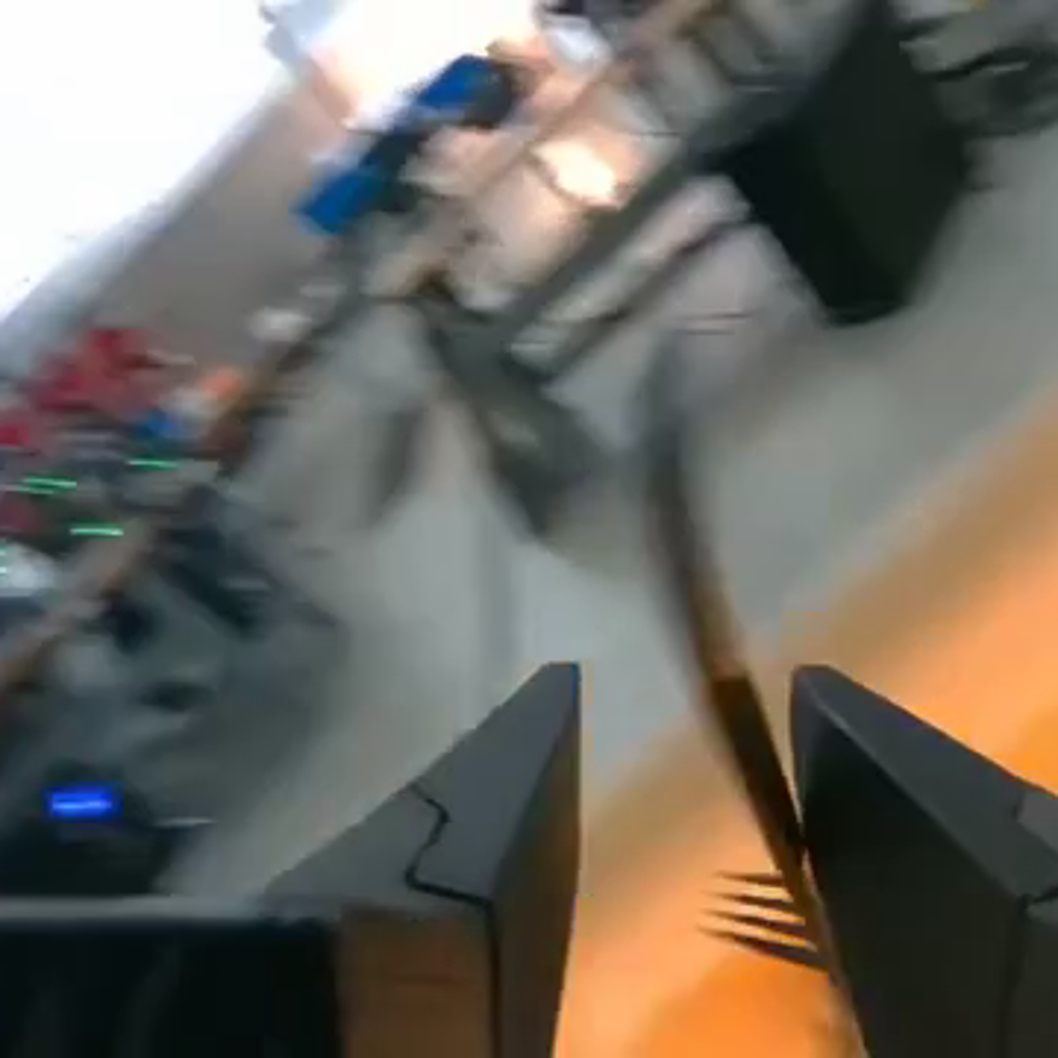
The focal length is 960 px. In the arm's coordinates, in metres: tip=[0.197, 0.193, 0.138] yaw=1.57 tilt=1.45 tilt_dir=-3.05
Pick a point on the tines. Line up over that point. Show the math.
Tines: pixel (768, 927)
Where the gripper would land: below the image
Offset right in the image ≈ -0.065 m
Offset up in the image ≈ 0.091 m
Image right, in the arm's axes = (cos(yaw), sin(yaw)) = (cos(1.57), sin(1.57)) = (0.001, 1.000)
Image up, in the arm's axes = (-sin(yaw), cos(yaw)) = (-1.000, 0.001)
Move = offset right × image right + offset up × image up = -0.065 × (0.001, 1.000) + 0.091 × (-1.000, 0.001) = (-0.091, -0.065) m
Goal = tip + move = (0.197, 0.193) + (-0.091, -0.065) = (0.106, 0.128) m
Distance to move = √((-0.091)² + (-0.065)²) = 0.112 m
Lined up before moving (within 0.02 m)? 0.112 ≥ 0.02, so no
